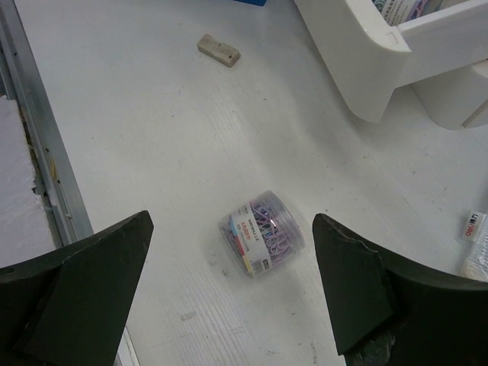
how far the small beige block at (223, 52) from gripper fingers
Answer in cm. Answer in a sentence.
The distance from the fingertips to the small beige block at (223, 52) is 27.6 cm.
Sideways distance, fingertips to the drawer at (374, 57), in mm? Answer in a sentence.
Relative to the jaws, the side-to-side position of the drawer at (374, 57) is 83 mm to the right.
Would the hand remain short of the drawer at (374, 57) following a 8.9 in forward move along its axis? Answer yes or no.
No
